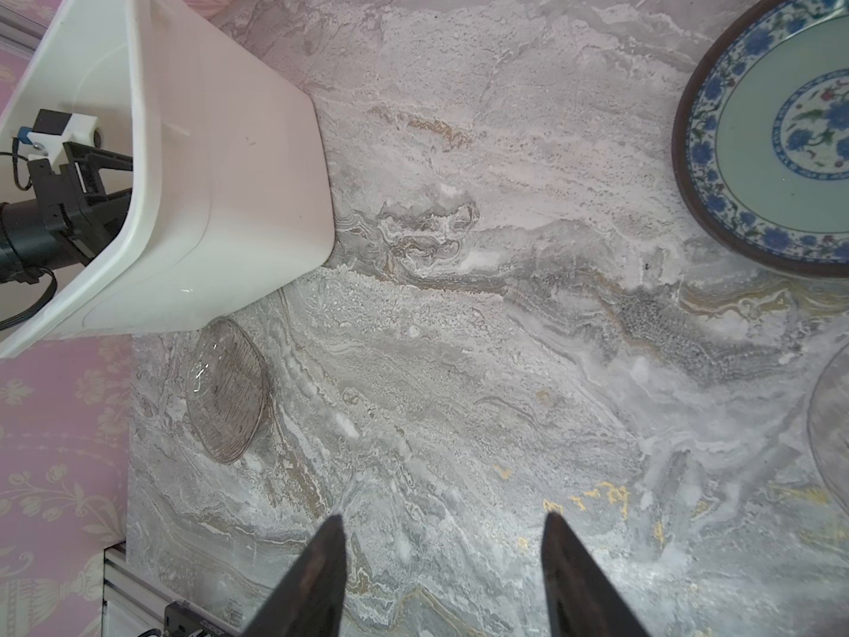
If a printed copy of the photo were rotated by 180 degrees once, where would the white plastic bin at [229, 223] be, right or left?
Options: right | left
right
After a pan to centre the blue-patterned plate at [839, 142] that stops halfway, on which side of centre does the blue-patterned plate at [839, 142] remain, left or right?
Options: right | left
right
